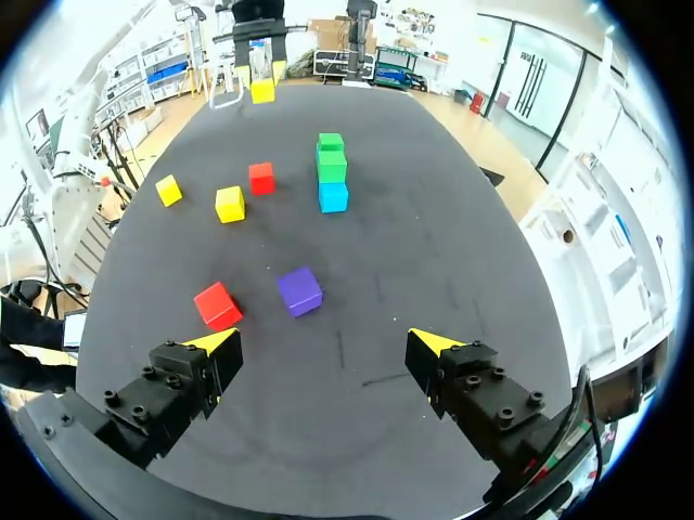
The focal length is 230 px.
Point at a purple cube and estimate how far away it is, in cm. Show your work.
Location: (299, 289)
Edges: (284, 299), (317, 283)
Apparent size = √((317 - 284)² + (299 - 283)²) = 37 px
Real size ≈ 3.1 cm
Distance from the camera = focal length · real size / apparent size = 230 · 3.1 / 37 = 19.3 cm
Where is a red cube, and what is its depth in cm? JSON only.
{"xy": [218, 309], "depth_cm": 17.1}
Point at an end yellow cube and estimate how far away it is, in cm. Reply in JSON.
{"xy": [264, 87], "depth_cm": 23.8}
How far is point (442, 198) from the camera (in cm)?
31.5
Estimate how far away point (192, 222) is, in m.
0.258
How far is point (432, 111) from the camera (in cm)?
266.4
